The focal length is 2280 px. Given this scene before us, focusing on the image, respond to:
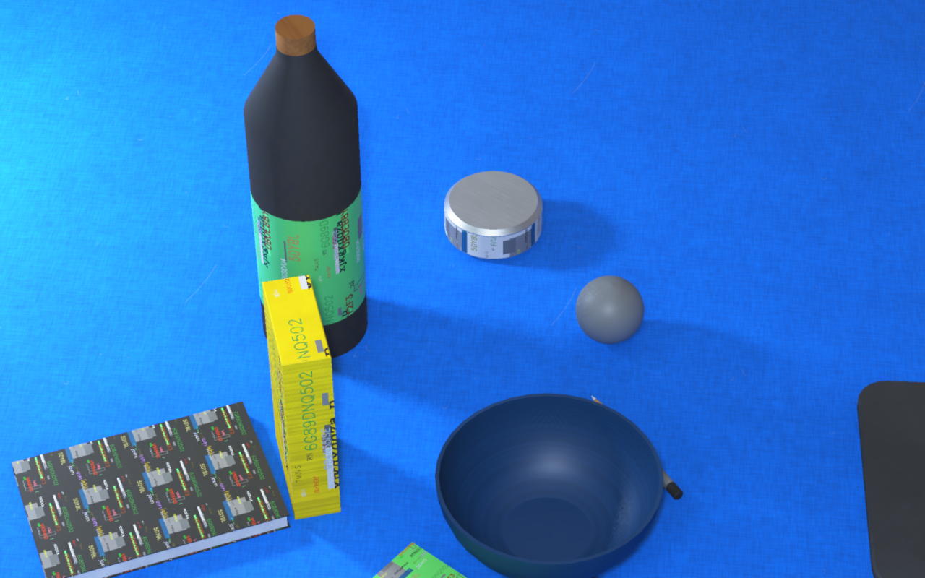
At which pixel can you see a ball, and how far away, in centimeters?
(609, 309), 186.0 centimeters

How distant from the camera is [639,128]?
6.895 ft

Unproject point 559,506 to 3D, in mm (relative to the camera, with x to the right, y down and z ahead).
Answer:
(75, 168, 1766)

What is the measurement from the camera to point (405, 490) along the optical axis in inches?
70.22

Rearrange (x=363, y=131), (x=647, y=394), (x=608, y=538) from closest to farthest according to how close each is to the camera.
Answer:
(x=608, y=538) < (x=647, y=394) < (x=363, y=131)

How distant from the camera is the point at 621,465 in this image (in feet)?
5.770

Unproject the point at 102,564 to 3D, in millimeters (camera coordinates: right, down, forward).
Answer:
(-270, 207, 1712)

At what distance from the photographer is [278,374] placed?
66.55 inches

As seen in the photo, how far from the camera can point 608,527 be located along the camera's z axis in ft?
5.731

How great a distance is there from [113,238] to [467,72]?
0.387 m

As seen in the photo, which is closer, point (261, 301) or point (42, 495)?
point (42, 495)

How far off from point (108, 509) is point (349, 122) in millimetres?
349

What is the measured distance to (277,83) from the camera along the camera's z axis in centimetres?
171.8

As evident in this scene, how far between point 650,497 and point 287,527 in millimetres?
279

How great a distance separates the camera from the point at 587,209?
2021 mm

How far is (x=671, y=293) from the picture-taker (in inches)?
76.50

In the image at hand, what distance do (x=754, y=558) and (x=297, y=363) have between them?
1.256 feet

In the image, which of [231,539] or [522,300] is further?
[522,300]

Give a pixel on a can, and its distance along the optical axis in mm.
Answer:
(493, 214), 1964 mm
